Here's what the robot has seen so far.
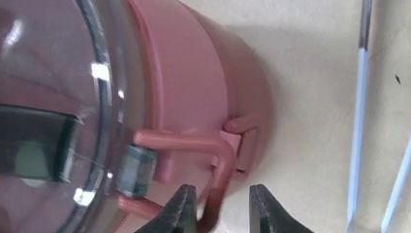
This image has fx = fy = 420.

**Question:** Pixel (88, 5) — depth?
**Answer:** 149 millimetres

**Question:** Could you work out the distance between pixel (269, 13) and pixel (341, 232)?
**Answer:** 165 millimetres

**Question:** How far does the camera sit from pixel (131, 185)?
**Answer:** 147 millimetres

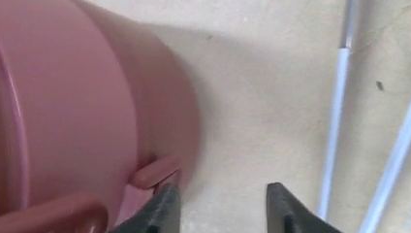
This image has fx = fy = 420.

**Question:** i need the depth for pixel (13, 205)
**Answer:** 115 millimetres

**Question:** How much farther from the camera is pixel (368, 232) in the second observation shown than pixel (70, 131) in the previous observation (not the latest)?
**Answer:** 83 millimetres

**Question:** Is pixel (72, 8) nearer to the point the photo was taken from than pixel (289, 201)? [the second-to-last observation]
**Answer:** yes

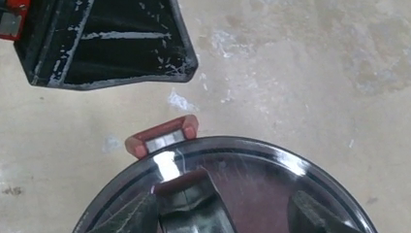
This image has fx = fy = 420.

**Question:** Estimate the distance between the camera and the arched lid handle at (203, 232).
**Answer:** 138 millimetres

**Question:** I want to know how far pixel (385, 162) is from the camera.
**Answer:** 370 millimetres

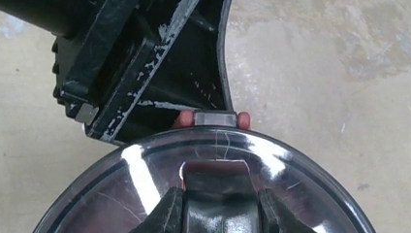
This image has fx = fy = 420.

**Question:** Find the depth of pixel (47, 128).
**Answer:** 343 millimetres

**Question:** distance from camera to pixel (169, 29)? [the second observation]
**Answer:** 270 millimetres

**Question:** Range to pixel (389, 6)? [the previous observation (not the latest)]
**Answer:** 417 millimetres

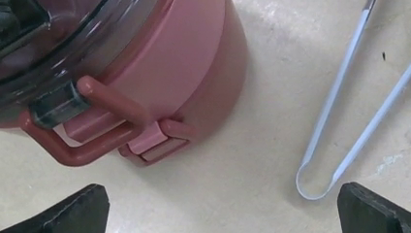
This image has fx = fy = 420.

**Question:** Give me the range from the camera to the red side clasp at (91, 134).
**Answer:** 156 millimetres

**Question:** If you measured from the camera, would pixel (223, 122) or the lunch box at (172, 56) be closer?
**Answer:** the lunch box at (172, 56)

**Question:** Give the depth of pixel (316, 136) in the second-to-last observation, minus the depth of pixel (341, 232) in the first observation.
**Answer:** 74 millimetres

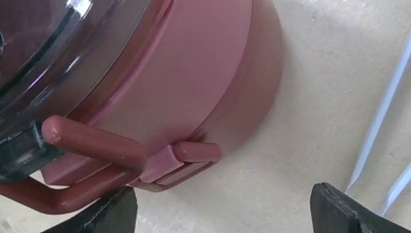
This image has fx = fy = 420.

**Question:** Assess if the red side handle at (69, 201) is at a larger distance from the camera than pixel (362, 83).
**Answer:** no

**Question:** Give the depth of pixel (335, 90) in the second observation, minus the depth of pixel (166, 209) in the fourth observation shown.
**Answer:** 97 millimetres

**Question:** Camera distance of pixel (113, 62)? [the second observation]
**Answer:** 172 millimetres

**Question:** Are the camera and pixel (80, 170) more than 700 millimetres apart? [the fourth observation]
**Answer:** no

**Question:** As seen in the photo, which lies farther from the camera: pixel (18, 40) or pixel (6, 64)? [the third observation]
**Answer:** pixel (6, 64)

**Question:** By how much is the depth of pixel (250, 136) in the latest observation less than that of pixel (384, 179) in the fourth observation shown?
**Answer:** 88 millimetres

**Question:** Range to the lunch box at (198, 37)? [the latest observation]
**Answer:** 129 millimetres

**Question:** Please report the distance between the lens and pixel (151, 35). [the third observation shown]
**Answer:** 186 millimetres

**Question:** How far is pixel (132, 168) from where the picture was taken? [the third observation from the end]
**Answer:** 167 millimetres

